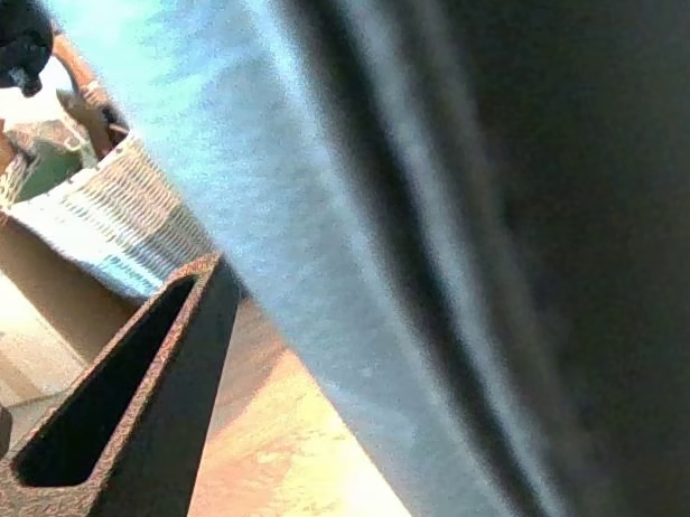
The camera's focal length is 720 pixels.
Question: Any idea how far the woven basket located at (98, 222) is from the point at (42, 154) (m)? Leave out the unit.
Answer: 0.187

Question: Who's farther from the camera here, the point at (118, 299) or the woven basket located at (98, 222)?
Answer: point at (118, 299)

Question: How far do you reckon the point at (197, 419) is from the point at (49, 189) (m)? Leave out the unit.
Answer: 1.166

